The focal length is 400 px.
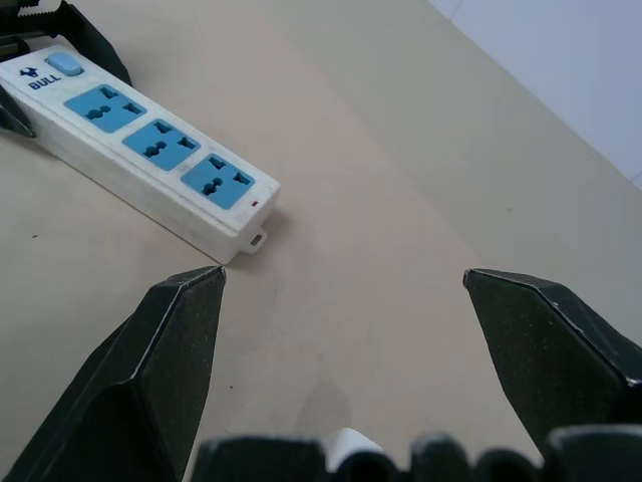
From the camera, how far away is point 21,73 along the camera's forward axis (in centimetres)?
21.1

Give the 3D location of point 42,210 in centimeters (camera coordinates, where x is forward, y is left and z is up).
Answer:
(20.9, 14.6, 1.6)

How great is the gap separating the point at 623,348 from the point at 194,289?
0.245 feet

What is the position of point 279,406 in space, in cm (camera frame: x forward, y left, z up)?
(19.3, 1.8, -8.1)

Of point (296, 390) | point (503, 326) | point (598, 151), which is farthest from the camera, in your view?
point (598, 151)

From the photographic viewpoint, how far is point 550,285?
7.5 centimetres

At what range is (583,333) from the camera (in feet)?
0.208

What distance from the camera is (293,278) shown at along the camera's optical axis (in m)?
0.233

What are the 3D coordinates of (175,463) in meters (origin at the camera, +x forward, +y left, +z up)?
(0.066, 0.024, -0.038)

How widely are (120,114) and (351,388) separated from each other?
19.5 cm

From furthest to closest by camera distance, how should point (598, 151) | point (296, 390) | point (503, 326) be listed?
point (598, 151) → point (296, 390) → point (503, 326)

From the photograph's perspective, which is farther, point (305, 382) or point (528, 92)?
point (528, 92)

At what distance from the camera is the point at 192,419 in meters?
0.075

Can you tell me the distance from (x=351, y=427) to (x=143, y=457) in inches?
6.04

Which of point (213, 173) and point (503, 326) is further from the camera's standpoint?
point (213, 173)

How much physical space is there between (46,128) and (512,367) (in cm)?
24.3

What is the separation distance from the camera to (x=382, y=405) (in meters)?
0.207

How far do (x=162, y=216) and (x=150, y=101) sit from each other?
0.070 meters

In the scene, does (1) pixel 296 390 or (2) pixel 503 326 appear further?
(1) pixel 296 390

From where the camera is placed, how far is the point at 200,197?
207 mm

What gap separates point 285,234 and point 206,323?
16.2 centimetres

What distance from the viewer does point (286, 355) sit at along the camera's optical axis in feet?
0.677

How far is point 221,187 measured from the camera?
0.215 meters
